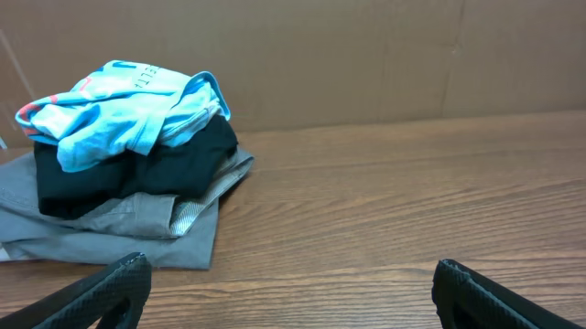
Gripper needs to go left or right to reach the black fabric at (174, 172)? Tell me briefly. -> It's left for the black fabric at (174, 172).
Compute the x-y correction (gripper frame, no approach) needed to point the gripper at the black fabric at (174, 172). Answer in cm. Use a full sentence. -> It's 12.9 centimeters to the left and 7.5 centimeters down in the gripper's frame.
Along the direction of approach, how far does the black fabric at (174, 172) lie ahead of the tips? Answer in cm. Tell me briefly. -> 21.2 centimeters ahead.
